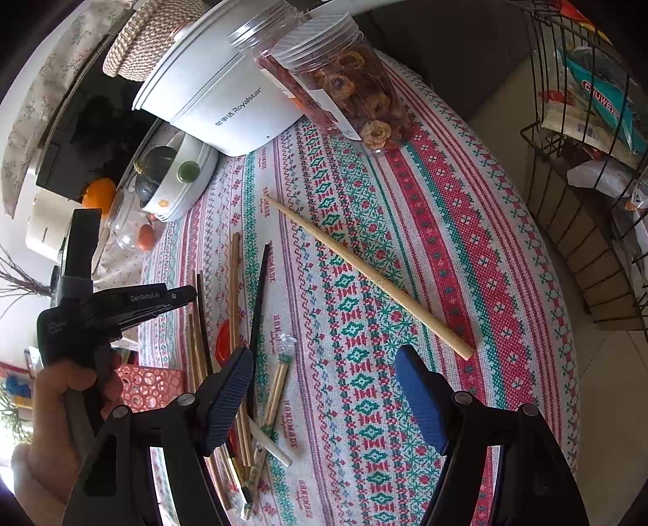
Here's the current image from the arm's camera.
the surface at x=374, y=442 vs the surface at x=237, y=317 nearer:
The surface at x=374, y=442
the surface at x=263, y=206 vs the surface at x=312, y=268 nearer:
The surface at x=312, y=268
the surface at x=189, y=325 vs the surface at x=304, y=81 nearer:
The surface at x=304, y=81
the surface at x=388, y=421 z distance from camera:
13 cm
